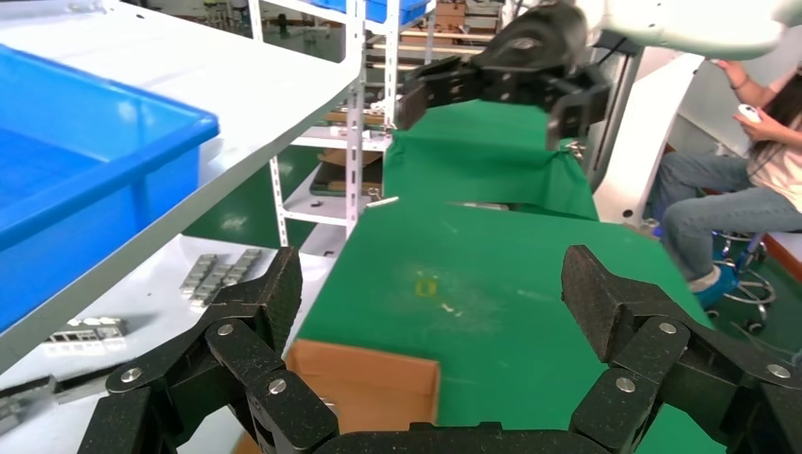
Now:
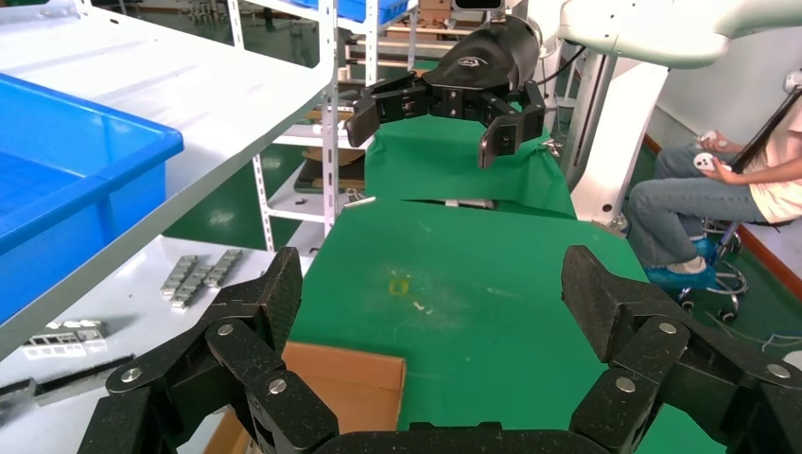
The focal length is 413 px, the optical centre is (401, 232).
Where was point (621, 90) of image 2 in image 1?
[644, 93]
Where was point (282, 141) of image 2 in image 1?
[300, 142]
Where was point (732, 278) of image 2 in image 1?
[759, 287]
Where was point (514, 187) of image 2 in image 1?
[536, 190]
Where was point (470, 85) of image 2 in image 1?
[525, 66]
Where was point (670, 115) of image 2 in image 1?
[689, 121]
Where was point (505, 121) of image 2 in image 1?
[572, 100]
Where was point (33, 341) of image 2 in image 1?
[53, 338]
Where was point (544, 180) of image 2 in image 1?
[566, 183]
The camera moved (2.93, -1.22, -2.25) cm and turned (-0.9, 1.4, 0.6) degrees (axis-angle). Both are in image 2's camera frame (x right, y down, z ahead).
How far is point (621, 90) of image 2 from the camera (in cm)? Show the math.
Same point in image 1: (644, 93)
Lens distortion: small
Without the rotation = (644, 93) rotated by (0.9, -1.4, -0.6) degrees = (630, 85)
Disparity in x = 630 - 621 = 9 px, too small to triangulate
Depth ~ 176.2 cm
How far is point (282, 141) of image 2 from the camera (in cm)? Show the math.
Same point in image 1: (300, 142)
Lens distortion: small
Without the rotation = (300, 142) rotated by (0.9, -1.4, -0.6) degrees = (288, 136)
Disparity in x = 288 - 282 = 6 px, too small to triangulate
Depth ~ 159.5 cm
